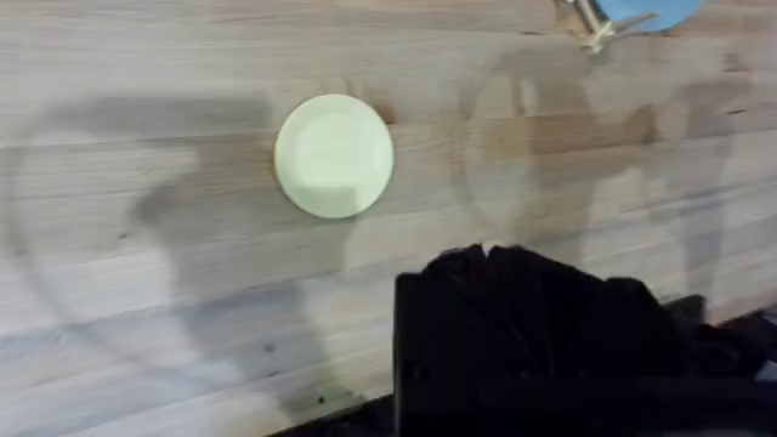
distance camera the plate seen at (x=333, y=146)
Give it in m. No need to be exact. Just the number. 0.42
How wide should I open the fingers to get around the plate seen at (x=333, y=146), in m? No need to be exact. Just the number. 0.11
